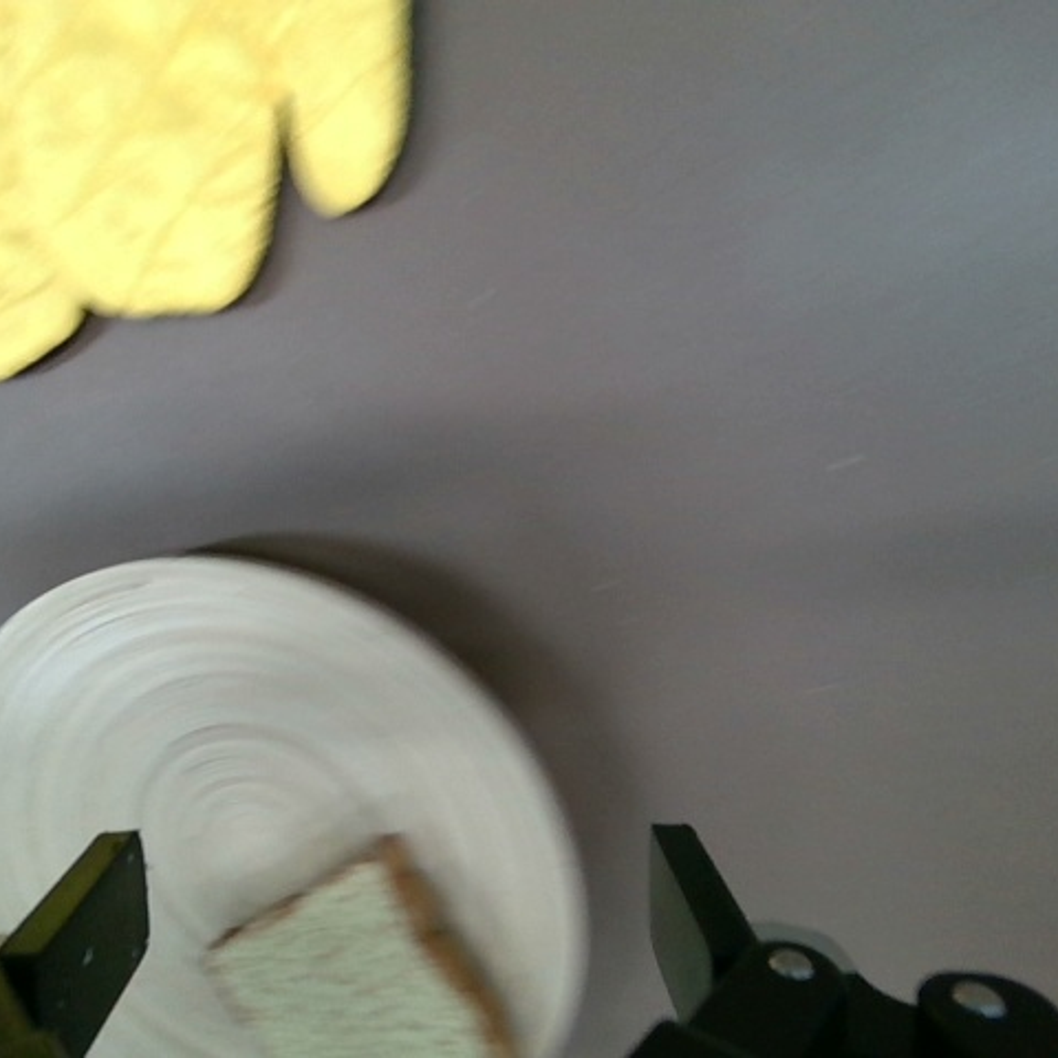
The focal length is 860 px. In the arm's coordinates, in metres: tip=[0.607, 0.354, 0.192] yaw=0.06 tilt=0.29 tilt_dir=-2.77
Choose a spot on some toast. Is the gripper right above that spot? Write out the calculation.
Toast: at (362, 973)
Where the gripper would land: (555, 583)
Error right in the image ≈ -0.075 m
Error up in the image ≈ -0.170 m
Image right, in the arm's axes = (cos(yaw), sin(yaw)) = (cos(0.06), sin(0.06)) = (0.998, 0.060)
Image up, in the arm's axes = (-sin(yaw), cos(yaw)) = (-0.060, 0.998)
Move = error right × image right + error up × image up = -0.075 × (0.998, 0.060) + (-0.170) × (-0.060, 0.998) = (-0.065, -0.174) m
Goal = tip + move = (0.607, 0.354) + (-0.065, -0.174) = (0.542, 0.180) m
Length of the move = √((-0.065)² + (-0.174)²) = 0.186 m
Lined up (within 0.02 m)? 0.186 ≥ 0.02, so no
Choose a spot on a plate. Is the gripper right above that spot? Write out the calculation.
Plate: at (186, 706)
Where the gripper would land: (555, 583)
Error right in the image ≈ -0.160 m
Error up in the image ≈ -0.060 m
Image right, in the arm's axes = (cos(yaw), sin(yaw)) = (cos(0.06), sin(0.06)) = (0.998, 0.060)
Image up, in the arm's axes = (-sin(yaw), cos(yaw)) = (-0.060, 0.998)
Move = error right × image right + error up × image up = -0.160 × (0.998, 0.060) + (-0.060) × (-0.060, 0.998) = (-0.156, -0.069) m
Goal = tip + move = (0.607, 0.354) + (-0.156, -0.069) = (0.451, 0.285) m
Length of the move = √((-0.156)² + (-0.069)²) = 0.171 m
Lined up (within 0.02 m)? 0.171 ≥ 0.02, so no
